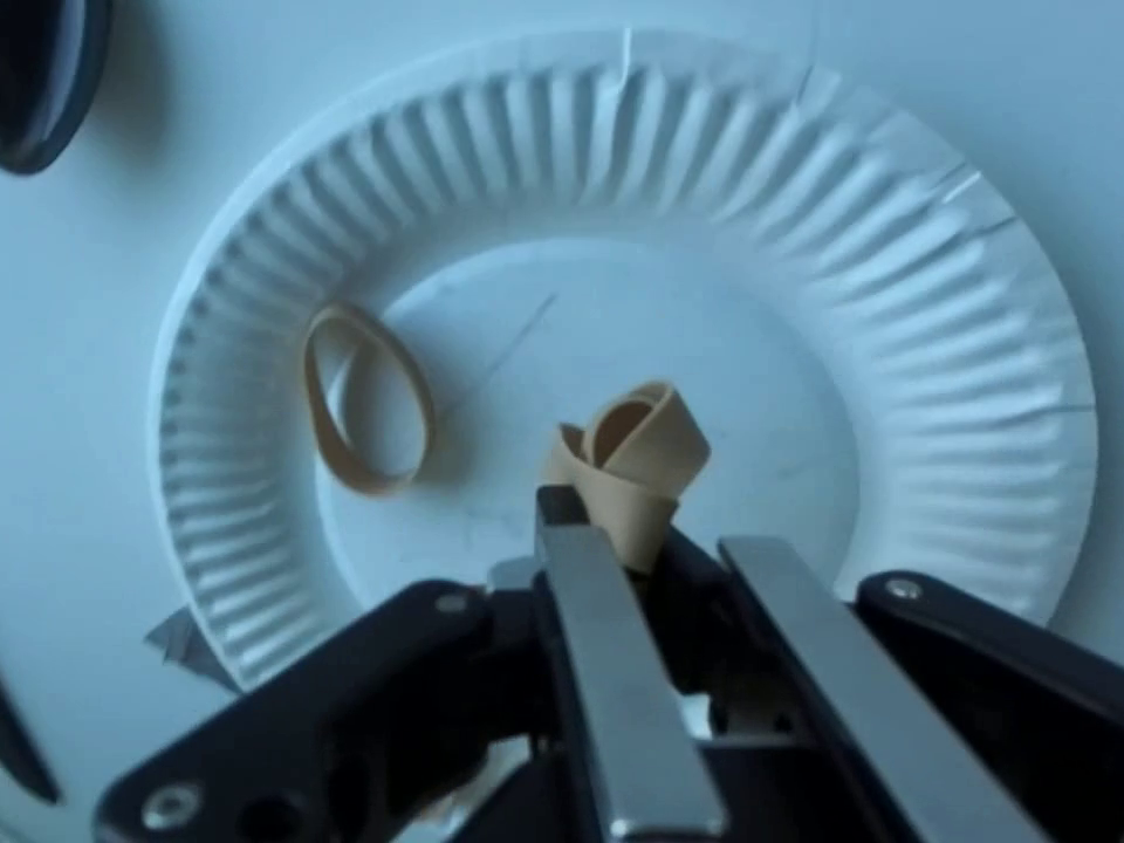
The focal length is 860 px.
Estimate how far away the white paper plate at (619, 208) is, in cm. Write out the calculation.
Physical size ≈ 20.9 cm
Edges: (156, 379), (1068, 304)
Apparent size = √((1068 − 156)² + (379 − 304)²) = 915 px
Distance from the camera = focal length × physical size / apparent size = 860 × 20.9 / 915 = 19.6 cm
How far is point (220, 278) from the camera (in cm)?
20.9
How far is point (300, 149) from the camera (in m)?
0.197
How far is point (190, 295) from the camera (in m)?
0.210
